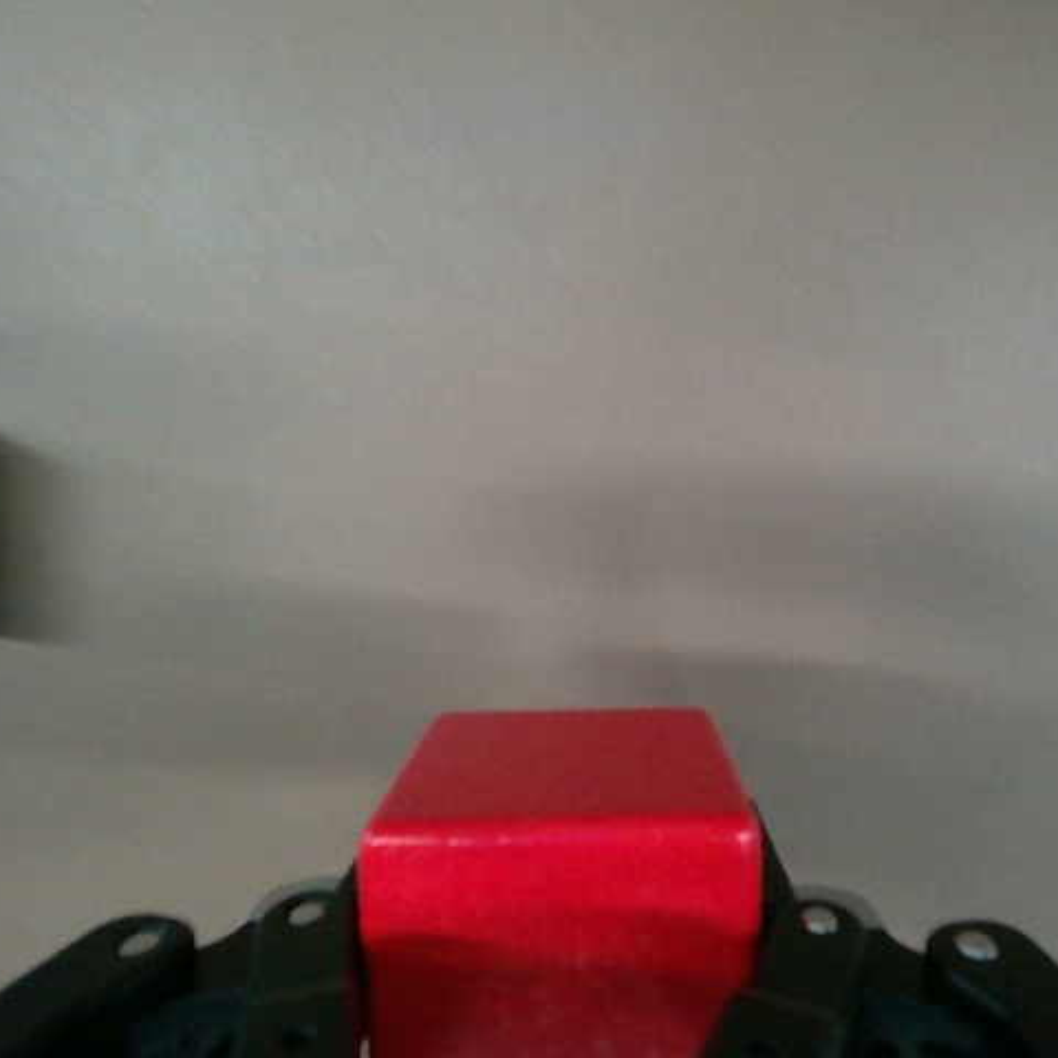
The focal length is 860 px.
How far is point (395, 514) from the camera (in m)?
0.228
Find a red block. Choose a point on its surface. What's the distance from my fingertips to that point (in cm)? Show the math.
Where the fingertips would meet: pixel (584, 843), depth ≈ 16.4 cm
Red block: pixel (558, 869), depth ≈ 11.3 cm
Forward = object depth − fingertip depth = 11.3 − 16.4 = -5.1 cm
Right of the fingertips ≈ 0.0 cm
Down from the fingertips ≈ -1.5 cm
Straight-line distance = √(forward² + right² + down²) = √((-5.1)² + 0.0² + (-1.5)²) = 5.3 cm
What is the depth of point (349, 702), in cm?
23.7
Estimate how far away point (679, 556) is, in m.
0.235
